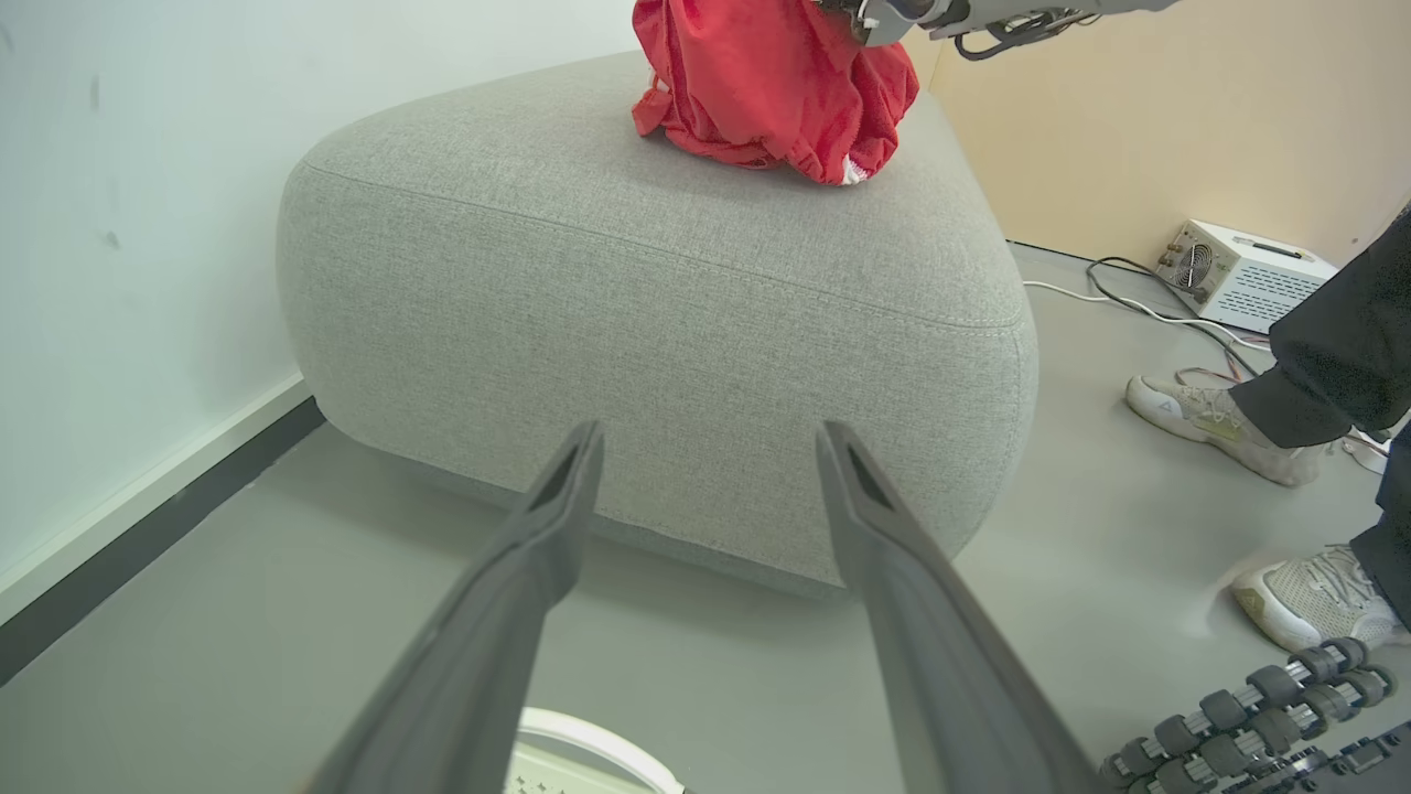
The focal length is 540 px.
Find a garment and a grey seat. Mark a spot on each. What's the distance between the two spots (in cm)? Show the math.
Garment: at (772, 95), depth ≈ 31.0 cm
Grey seat: at (546, 274), depth ≈ 32.7 cm
Gap in the image plane ≈ 17.0 cm
Depth gap = 32.7 − 31.0 = 1.7 cm
Distance = √(gap in the image plane² + depth gap²) = √(17.0² + 1.7²) = 17.1 cm
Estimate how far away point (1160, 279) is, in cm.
131.9
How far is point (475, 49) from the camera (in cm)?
66.4
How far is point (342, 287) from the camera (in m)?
0.353
